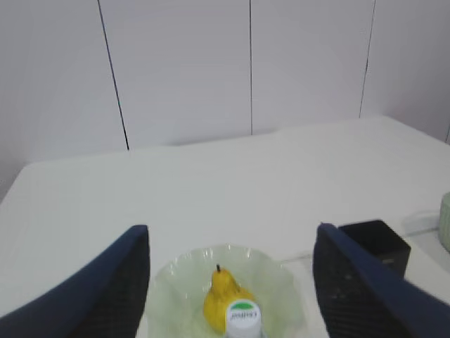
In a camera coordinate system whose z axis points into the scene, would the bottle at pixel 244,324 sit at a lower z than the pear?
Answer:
yes
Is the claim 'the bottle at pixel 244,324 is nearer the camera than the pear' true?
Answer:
yes
